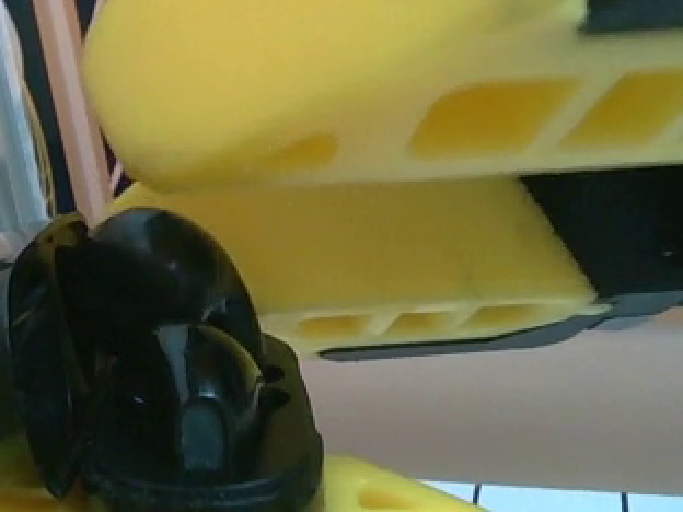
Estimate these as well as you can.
Operator: What depth would a depth sensor at the camera report for pixel 112,508, in inches?
Robot: 2.5
Operator: Let me know the depth of pixel 557,224. Answer in inches.
Robot: 4.9
Operator: Pick the nearer of pixel 281,60 and pixel 417,235.
Robot: pixel 281,60
